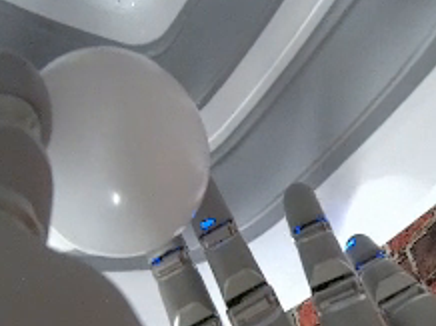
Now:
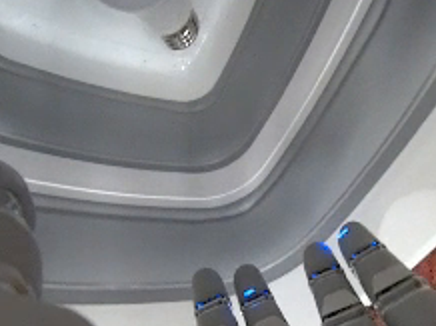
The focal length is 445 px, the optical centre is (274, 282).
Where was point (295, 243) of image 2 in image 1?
[259, 208]
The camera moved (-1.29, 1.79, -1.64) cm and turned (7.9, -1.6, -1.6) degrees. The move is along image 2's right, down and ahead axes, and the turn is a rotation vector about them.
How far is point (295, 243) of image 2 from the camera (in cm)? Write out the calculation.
Same point in image 1: (259, 208)
Lens distortion: small, but non-square pixels can throw off triangulation
Depth by eye ~ 26.4 cm
